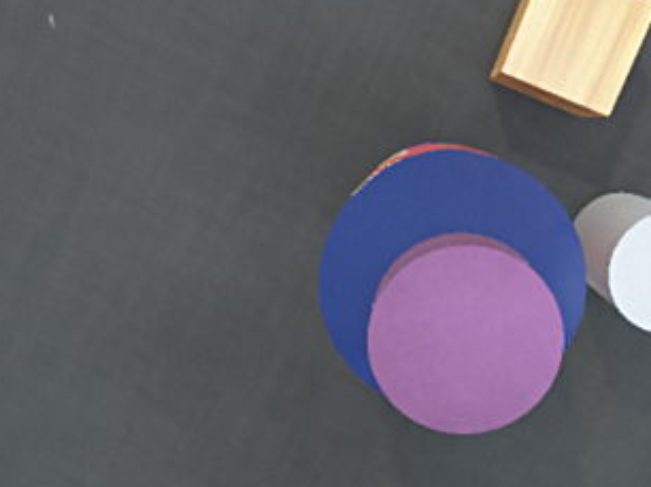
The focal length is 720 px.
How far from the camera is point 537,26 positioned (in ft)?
0.62

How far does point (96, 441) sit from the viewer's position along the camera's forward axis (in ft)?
0.85

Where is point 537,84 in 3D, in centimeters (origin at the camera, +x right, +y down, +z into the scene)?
(5.7, -4.3, 19.2)

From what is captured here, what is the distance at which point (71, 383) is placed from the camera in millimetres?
257

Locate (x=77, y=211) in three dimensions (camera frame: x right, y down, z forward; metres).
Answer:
(-0.079, -0.010, 0.247)

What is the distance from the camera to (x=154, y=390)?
253 mm

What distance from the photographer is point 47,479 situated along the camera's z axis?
264 mm

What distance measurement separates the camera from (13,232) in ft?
0.82

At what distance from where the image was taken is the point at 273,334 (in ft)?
0.81

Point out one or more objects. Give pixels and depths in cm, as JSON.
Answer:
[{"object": "bottle", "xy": [458, 292], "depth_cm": 10.7}, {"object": "cube", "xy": [573, 39], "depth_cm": 18.9}]

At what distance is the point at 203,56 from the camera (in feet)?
0.77
